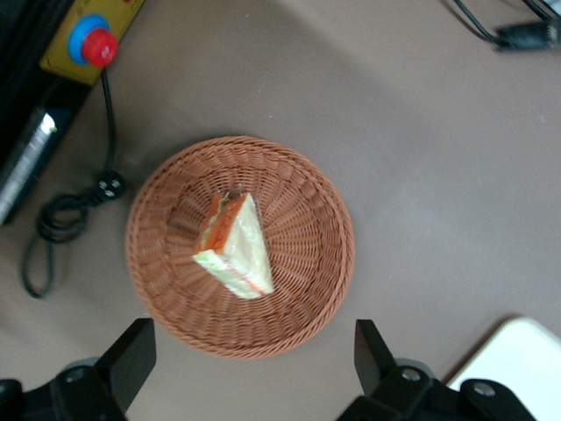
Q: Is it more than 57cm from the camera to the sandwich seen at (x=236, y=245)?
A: no
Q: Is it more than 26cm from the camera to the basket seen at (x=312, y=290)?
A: yes
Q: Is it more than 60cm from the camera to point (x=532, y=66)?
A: no
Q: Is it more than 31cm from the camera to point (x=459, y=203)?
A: yes
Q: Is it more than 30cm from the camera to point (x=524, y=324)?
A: yes
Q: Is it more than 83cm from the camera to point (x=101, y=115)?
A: no
